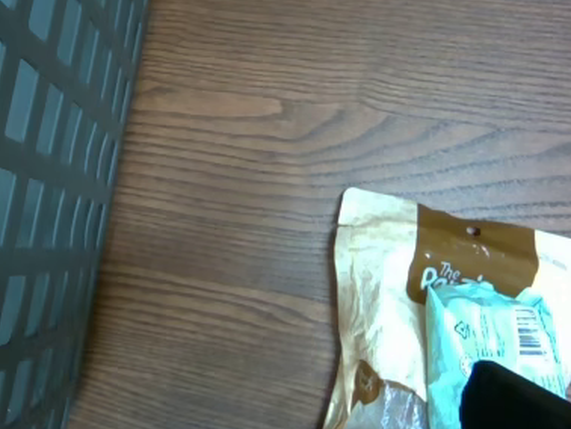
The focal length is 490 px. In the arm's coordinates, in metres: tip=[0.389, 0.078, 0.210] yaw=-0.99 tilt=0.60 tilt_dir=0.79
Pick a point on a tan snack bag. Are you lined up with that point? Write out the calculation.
Tan snack bag: pixel (411, 248)
Spot straight below the gripper: (262, 308)
Offset right in the image ≈ 0.085 m
Offset up in the image ≈ 0.036 m
Image right, in the arm's axes = (cos(yaw), sin(yaw)) = (cos(-0.99), sin(-0.99)) = (0.549, -0.836)
Image up, in the arm's axes = (-sin(yaw), cos(yaw)) = (0.836, 0.549)
Move = offset right × image right + offset up × image up = 0.085 × (0.549, -0.836) + 0.036 × (0.836, 0.549) = (0.077, -0.051) m
New position = tip + move = (0.389, 0.078) + (0.077, -0.051) = (0.466, 0.027) m
Length of the move = √(0.077² + (-0.051)²) = 0.092 m
Lined up (within 0.02 m)? 0.092 ≥ 0.02, so no
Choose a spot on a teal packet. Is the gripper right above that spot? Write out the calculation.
Teal packet: pixel (488, 325)
Spot straight below the gripper: (262, 308)
Offset right in the image ≈ 0.116 m
Offset up in the image ≈ -0.003 m
Image right, in the arm's axes = (cos(yaw), sin(yaw)) = (cos(-0.99), sin(-0.99)) = (0.549, -0.836)
Image up, in the arm's axes = (-sin(yaw), cos(yaw)) = (0.836, 0.549)
Move = offset right × image right + offset up × image up = 0.116 × (0.549, -0.836) + (-0.003) × (0.836, 0.549) = (0.061, -0.099) m
New position = tip + move = (0.389, 0.078) + (0.061, -0.099) = (0.450, -0.021) m
Length of the move = √(0.061² + (-0.099)²) = 0.116 m
Lined up (within 0.02 m)? 0.116 ≥ 0.02, so no
